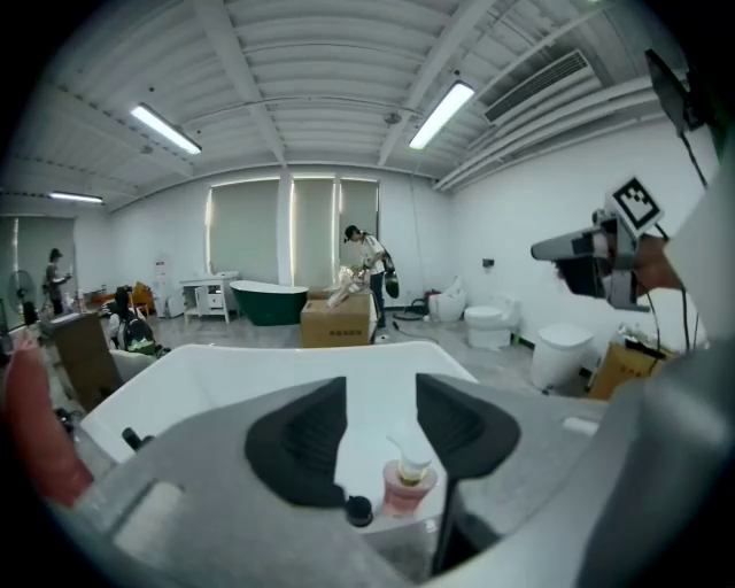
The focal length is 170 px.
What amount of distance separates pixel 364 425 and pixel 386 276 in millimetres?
1990

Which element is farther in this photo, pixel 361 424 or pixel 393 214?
pixel 393 214

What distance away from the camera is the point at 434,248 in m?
3.425

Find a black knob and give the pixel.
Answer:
[357,508]

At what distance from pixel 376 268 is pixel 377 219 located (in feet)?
4.435

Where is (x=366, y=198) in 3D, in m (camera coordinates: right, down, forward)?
(-0.177, -1.739, 3.135)

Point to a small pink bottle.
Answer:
(407, 487)

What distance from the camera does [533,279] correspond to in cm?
176.1

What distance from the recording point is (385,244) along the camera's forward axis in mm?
3239

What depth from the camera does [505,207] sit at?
6.834ft

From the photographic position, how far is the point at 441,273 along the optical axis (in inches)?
139.00

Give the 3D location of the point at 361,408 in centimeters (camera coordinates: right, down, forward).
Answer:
(-7.8, 63.4, 80.6)

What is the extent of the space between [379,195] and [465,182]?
5.523ft

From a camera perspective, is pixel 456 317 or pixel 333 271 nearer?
pixel 456 317

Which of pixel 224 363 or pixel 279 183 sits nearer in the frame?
pixel 224 363

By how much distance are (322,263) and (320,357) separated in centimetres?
256.9

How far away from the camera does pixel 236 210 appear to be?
2.575 meters

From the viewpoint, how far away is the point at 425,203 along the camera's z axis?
3.259 meters

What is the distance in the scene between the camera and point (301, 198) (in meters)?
2.848
